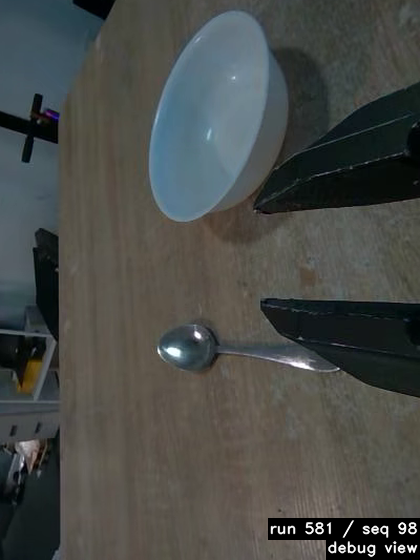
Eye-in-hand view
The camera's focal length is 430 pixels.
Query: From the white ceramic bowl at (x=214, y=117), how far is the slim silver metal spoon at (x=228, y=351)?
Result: 185 millimetres.
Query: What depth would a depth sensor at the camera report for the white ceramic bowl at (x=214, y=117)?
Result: 349 millimetres.
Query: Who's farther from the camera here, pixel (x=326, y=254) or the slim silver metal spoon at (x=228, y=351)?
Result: The slim silver metal spoon at (x=228, y=351).
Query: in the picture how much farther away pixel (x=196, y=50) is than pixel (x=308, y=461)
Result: 95 millimetres.
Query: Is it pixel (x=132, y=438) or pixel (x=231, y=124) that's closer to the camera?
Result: Pixel (x=231, y=124).
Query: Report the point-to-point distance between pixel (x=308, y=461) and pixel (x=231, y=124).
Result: 245 millimetres.
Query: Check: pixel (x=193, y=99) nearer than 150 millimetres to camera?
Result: No.
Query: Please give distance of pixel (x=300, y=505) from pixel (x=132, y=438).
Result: 227 millimetres.
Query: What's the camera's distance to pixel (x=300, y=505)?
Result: 242 millimetres.
